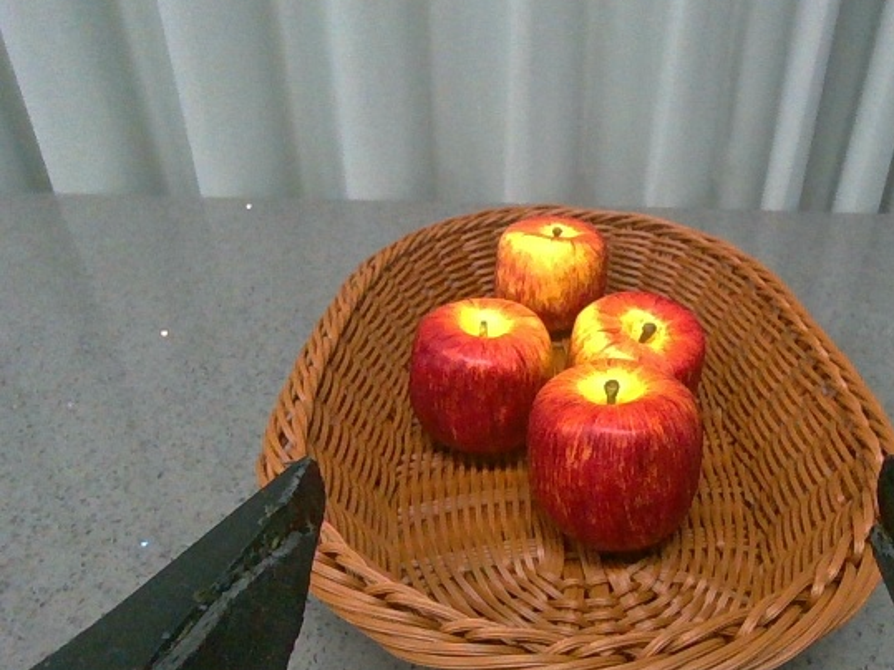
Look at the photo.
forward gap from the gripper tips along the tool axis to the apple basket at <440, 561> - 10.3 cm.
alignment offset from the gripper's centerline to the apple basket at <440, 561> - 4.4 cm to the left; 14.0 cm down.
